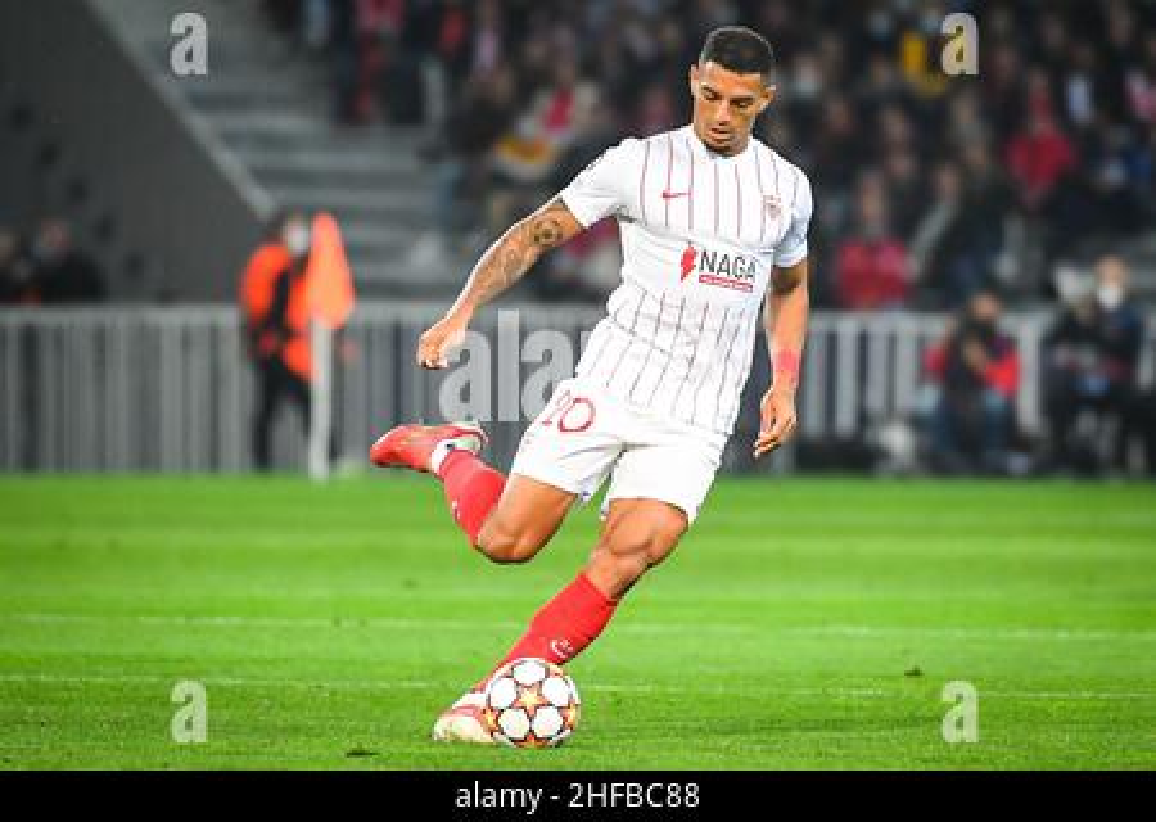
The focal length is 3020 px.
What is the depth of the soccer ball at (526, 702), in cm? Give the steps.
Endpoints: (484, 702), (581, 702)
Physical size ~ 31.7 cm
Size in the image = 581 - 484 = 97 px
Distance = focal length * physical size / size in the image = 3020 * 31.7 / 97 = 986.9 cm
